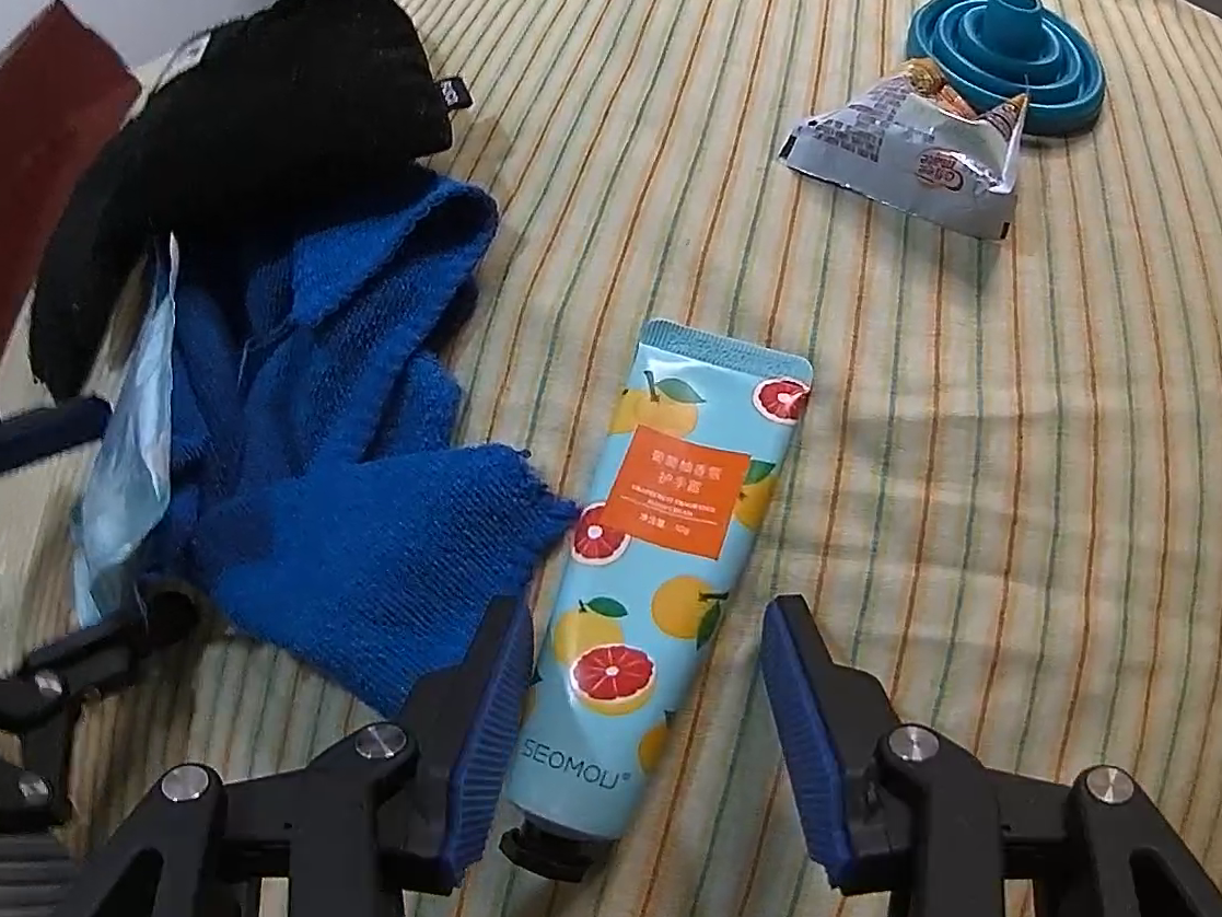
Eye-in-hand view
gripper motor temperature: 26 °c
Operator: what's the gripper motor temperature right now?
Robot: 26 °c
Operator: Let me know the depth of the fruit-print hand cream tube at (674,556). Answer in inches.
Robot: 4.7 inches.
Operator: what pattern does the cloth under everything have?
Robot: it has thin coloured stripes running across a pale background.
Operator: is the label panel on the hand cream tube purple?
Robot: no, the label panel on the tube is orange.
Operator: Does the fruit-print hand cream tube at (674,556) fit in 2 inches of space side to side?
Robot: Yes.
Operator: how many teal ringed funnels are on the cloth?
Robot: just one
